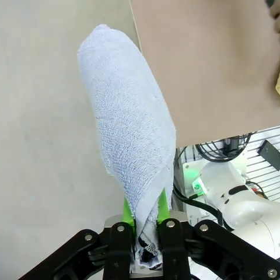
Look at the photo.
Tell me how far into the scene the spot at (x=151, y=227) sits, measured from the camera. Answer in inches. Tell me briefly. Estimated at 4.5in.
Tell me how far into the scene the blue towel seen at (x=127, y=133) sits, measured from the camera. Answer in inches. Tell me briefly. Estimated at 5.4in.
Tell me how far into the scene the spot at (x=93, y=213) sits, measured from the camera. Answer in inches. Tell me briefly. Estimated at 62.5in.
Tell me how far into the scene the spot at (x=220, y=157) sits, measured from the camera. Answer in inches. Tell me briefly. Estimated at 26.2in.
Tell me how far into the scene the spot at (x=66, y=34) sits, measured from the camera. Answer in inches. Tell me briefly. Estimated at 46.6in.
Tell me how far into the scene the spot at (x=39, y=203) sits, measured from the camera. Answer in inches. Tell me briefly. Estimated at 60.6in.
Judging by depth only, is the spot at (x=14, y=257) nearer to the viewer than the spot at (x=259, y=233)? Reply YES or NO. NO
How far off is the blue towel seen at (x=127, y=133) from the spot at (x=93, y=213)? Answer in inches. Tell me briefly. Straight line: 63.3in.
